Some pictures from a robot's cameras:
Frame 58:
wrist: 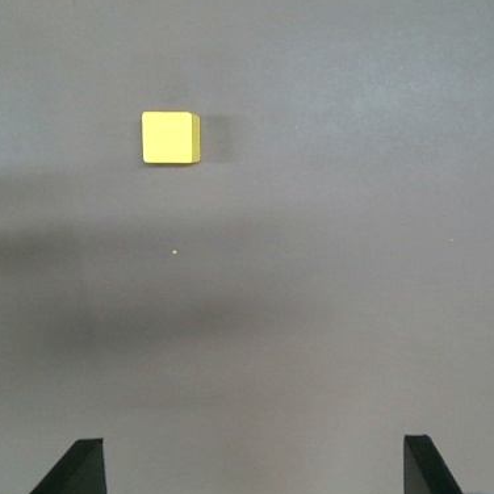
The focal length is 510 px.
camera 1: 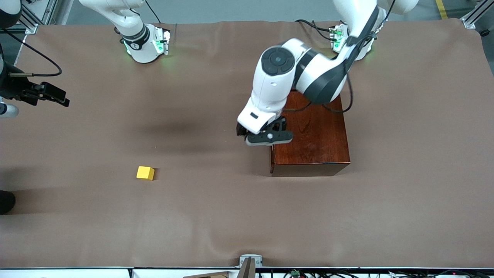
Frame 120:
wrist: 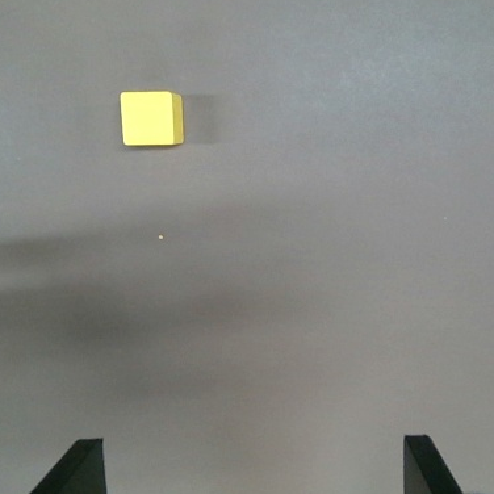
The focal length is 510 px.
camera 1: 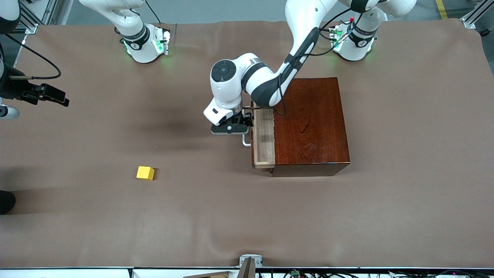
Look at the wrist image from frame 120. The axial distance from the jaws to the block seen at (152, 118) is 34.1cm.
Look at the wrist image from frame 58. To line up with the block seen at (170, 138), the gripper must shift left.
